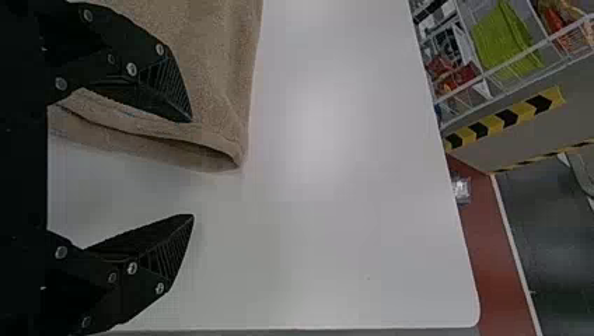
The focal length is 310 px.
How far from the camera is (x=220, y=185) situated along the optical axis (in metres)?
0.266

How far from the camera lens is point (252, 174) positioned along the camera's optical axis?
289mm

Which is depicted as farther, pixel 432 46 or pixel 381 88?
pixel 432 46

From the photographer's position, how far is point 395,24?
0.640m

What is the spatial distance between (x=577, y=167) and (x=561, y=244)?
3.098 m

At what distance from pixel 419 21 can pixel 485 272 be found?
6.040 ft

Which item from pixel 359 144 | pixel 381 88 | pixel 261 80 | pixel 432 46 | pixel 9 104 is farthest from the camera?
pixel 432 46

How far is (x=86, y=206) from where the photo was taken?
20.1 cm

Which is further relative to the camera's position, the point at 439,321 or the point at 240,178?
the point at 439,321

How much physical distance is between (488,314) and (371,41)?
2124 millimetres

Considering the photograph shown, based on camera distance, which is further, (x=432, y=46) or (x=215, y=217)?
(x=432, y=46)

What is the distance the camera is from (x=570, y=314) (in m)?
2.770

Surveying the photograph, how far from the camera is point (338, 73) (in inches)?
17.30

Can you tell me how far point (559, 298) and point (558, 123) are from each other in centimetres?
175.0

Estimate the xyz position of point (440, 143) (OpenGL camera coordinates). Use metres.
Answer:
(0.254, 0.043, -0.555)

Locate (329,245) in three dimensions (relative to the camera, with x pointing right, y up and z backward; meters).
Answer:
(0.029, -0.081, -0.314)

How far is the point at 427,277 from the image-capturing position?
0.390 m

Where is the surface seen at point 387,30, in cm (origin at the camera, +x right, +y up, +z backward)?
(17.1, 27.3, -60.3)

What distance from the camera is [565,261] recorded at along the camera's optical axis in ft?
10.584

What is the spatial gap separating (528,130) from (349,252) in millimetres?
2438

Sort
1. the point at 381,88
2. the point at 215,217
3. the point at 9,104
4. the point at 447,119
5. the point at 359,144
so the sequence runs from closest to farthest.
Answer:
the point at 9,104, the point at 215,217, the point at 359,144, the point at 381,88, the point at 447,119

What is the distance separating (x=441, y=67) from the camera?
174.8cm

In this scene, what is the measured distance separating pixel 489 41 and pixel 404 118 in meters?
1.406
